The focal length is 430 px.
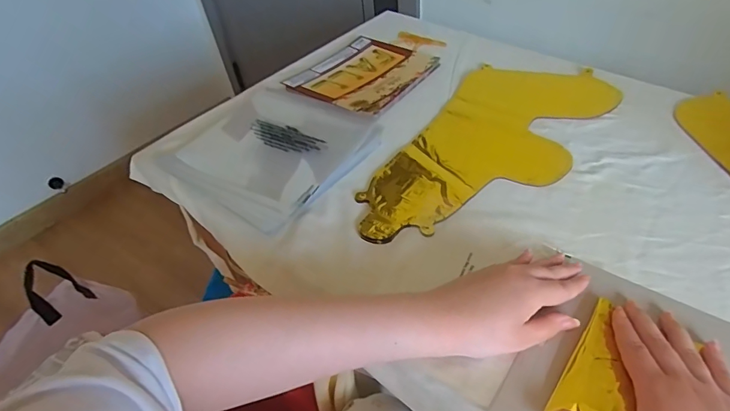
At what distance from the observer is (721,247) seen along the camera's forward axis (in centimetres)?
41.1

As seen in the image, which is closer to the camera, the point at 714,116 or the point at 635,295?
the point at 635,295

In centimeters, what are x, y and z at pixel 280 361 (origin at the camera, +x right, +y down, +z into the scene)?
(-6.4, 12.2, 33.8)

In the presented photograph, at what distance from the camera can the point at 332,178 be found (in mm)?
535

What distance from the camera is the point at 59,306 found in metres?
1.059

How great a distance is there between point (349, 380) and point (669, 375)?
403 mm

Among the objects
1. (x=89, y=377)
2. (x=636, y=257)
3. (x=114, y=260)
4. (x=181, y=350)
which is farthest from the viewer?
(x=114, y=260)

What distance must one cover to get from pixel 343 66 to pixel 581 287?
0.524 meters

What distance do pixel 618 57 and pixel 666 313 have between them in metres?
0.818

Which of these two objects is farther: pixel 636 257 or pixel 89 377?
pixel 636 257

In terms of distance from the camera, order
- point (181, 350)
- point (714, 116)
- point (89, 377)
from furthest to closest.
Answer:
point (714, 116)
point (181, 350)
point (89, 377)

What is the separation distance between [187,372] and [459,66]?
0.601 metres

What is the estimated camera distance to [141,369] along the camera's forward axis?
300mm

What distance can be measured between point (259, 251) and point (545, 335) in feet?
0.986

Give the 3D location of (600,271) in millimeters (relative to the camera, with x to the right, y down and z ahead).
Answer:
(233, 66, 406)

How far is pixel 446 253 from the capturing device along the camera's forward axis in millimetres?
444

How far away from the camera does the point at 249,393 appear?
0.342 m

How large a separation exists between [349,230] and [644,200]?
33.5cm

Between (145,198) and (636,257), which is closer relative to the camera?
(636,257)

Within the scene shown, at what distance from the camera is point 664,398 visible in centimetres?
28.7

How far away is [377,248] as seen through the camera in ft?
1.495

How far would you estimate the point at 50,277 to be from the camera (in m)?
1.027

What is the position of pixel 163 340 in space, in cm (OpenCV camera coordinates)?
(-14.6, 9.9, 32.5)
